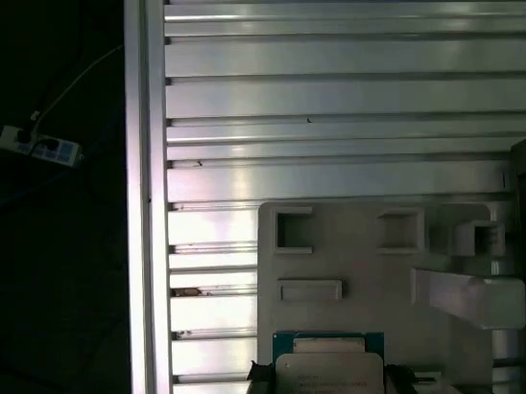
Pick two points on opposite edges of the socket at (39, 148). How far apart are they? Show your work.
Real size: about 7.2 cm
Opposite edges: (37, 158), (43, 135)
Apparent size = sqrt((43 - 37)^2 + (158 - 135)^2) = 24 px
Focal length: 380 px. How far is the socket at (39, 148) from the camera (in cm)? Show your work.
Distance from the camera = focal length * real size / apparent size = 380 * 7.2 / 24 = 114.0 cm
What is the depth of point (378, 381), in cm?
15.0
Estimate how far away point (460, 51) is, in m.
0.365
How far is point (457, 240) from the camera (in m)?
0.338
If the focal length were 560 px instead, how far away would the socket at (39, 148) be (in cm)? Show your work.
Distance from the camera = focal length * real size / apparent size = 560 * 7.2 / 24 = 168.0 cm
